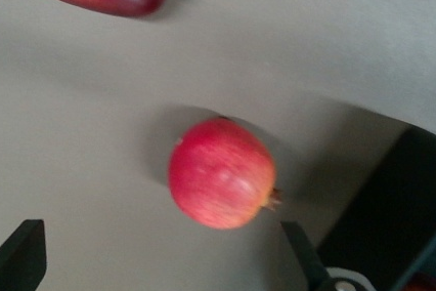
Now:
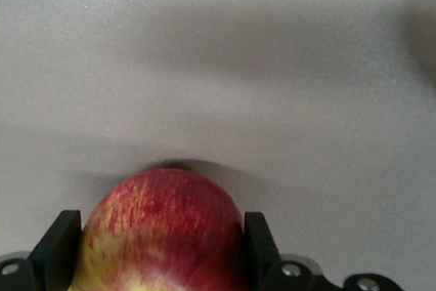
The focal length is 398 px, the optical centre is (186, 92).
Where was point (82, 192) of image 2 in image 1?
out of view
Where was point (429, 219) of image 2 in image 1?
[18, 53]
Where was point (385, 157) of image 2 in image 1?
out of view
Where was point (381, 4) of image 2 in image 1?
out of view
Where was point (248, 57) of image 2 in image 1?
out of view
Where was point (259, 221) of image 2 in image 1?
on the gripper
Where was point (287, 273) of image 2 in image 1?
on the gripper
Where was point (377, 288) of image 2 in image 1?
on the gripper
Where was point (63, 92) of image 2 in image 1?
out of view
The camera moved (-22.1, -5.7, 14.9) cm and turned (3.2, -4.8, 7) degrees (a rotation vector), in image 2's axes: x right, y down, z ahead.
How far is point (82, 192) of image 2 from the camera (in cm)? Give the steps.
Same point in image 1: out of view, so can't triangulate
Depth ≈ 19.6 cm
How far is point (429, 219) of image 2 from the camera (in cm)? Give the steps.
Same point in image 1: (18, 53)
Lens distortion: small
Without the rotation = (18, 53) rotated by (-3.2, 4.8, -7) degrees = (54, 94)
Parallax in x = 54 − 429 = -375 px
Pixels from centre = 54 − 186 = -132 px
Depth = (focal length × move right − pixels from centre × move ahead) ÷ parallax = (398 × (-22.1) − (-132) × 14.9) ÷ (-375) = (-8795.8 − (-1966.8)) ÷ (-375) = -6829 ÷ (-375) = 18.2 cm
